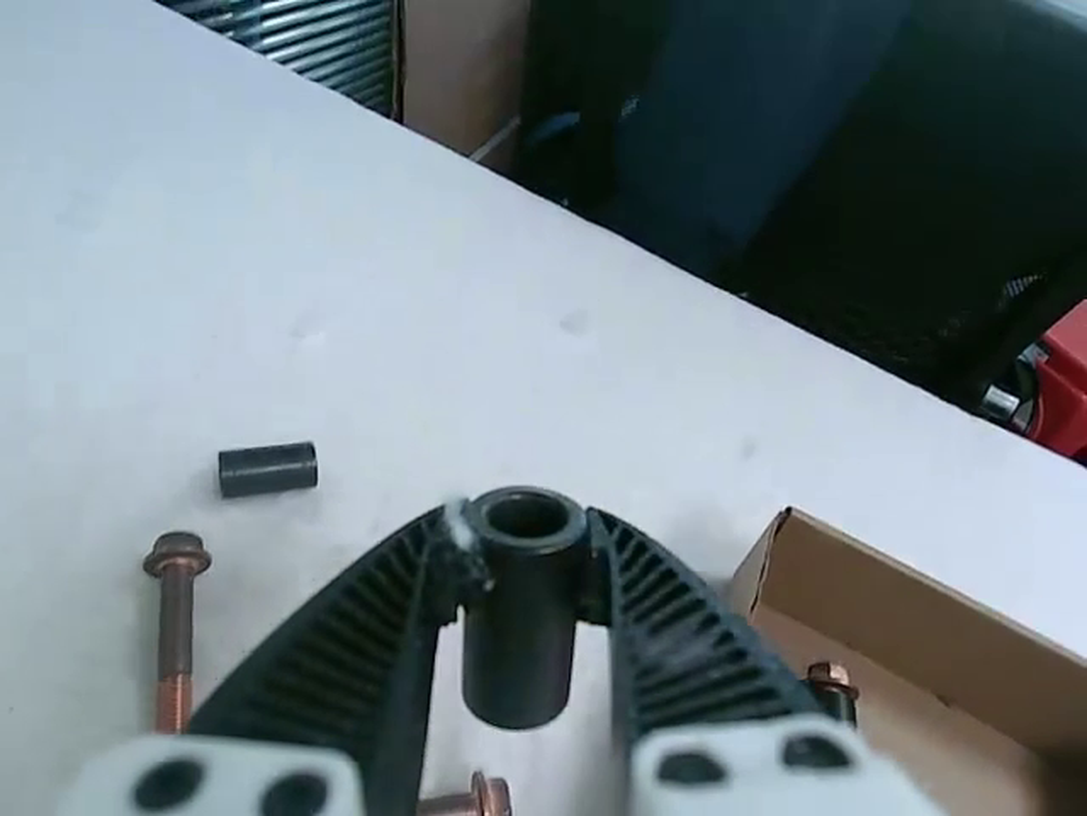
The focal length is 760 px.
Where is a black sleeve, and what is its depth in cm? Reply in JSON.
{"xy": [513, 614], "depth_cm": 12.3}
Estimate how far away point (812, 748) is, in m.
0.08
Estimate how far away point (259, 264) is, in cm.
38.4
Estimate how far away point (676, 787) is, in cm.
7.3
